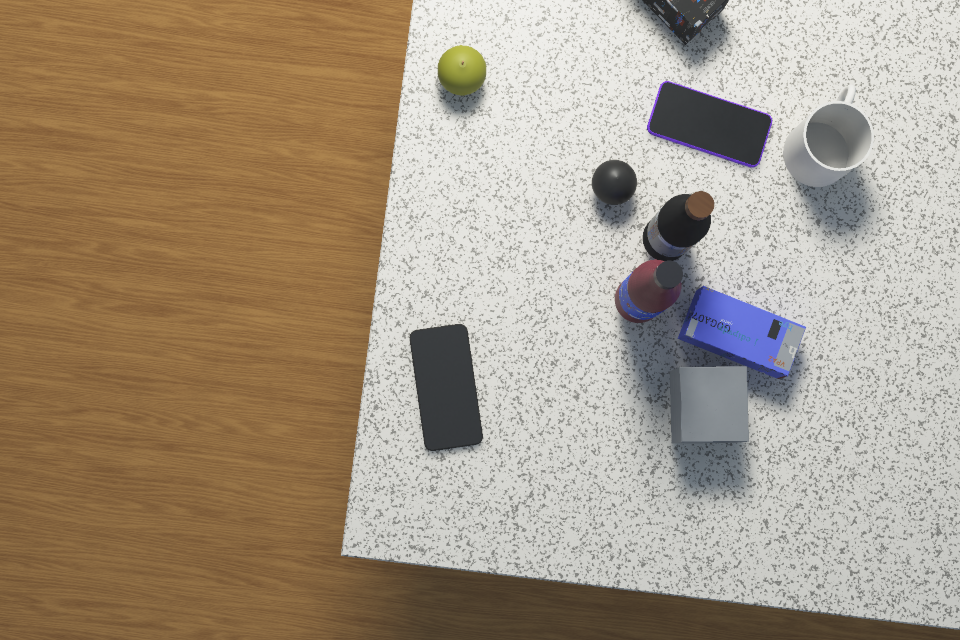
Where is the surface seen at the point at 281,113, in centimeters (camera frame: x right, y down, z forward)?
(-34.6, -35.9, 252.0)

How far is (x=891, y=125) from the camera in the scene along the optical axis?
186.1 centimetres

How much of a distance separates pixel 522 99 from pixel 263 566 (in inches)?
39.52

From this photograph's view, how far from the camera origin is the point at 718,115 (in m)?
1.845

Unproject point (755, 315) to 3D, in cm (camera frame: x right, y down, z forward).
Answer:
(33.8, -0.6, 177.6)

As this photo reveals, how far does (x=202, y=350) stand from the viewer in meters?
2.470

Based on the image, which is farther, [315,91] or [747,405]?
[315,91]

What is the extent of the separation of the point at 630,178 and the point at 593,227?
8.4cm

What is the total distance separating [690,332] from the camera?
1771 mm

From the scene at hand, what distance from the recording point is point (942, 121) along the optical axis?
1.865m

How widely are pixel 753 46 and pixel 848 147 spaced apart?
0.178 metres

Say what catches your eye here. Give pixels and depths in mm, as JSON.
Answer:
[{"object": "box", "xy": [709, 405], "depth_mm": 1741}, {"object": "phone", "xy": [709, 124], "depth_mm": 1843}]

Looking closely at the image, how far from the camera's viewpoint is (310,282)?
249.1 centimetres

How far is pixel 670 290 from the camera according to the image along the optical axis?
5.353 ft

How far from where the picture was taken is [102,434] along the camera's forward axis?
2.448m

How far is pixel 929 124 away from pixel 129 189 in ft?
4.399

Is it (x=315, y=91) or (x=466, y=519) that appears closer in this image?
(x=466, y=519)

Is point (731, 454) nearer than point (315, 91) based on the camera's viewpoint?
Yes
